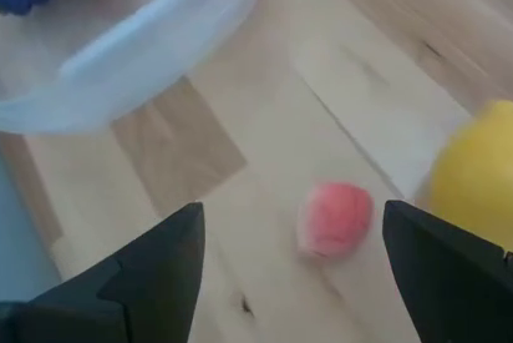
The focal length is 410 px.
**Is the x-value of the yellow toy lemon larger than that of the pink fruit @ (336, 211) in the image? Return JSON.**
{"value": "yes"}

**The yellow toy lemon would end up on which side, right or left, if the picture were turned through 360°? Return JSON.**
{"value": "right"}

